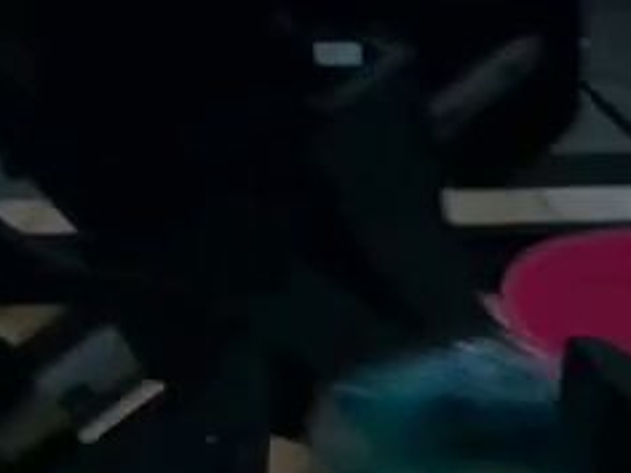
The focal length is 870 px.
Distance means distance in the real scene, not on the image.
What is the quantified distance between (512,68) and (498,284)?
0.426 m

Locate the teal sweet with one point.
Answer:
(434, 426)

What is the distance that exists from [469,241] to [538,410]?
0.528 m

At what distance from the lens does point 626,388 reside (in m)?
0.087

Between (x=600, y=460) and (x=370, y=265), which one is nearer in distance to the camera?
(x=600, y=460)

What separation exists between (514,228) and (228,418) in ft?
1.990

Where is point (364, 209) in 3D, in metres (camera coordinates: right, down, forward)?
(0.009, -0.005, 0.154)

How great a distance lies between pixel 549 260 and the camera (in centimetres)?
41.0

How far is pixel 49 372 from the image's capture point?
0.163m

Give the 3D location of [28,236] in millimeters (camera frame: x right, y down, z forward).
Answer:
(-206, 0, 628)

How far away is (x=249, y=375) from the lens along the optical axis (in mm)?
92

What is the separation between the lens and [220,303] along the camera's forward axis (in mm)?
156

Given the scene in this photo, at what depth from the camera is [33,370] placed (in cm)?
16.4

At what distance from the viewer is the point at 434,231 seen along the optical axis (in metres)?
0.159

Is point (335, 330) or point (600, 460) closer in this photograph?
point (600, 460)

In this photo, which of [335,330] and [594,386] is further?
[335,330]

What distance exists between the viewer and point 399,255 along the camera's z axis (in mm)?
153

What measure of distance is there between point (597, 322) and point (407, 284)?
305mm
